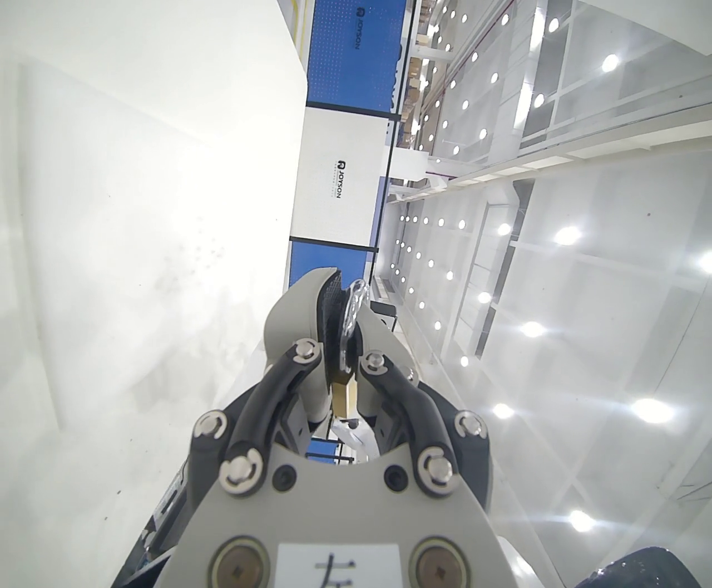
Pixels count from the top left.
viewer distance to pixel 608,391: 2.82 meters
Euclidean distance pixel 162,13 to the silver shackle @ 354,304: 0.24 meters
pixel 199,430 depth estimate: 0.07 meters
the silver shackle @ 354,304 observed depth: 0.12 meters
estimated depth of pixel 629,397: 2.61 meters
pixel 528,193 / pixel 440,549 distance: 5.41 meters
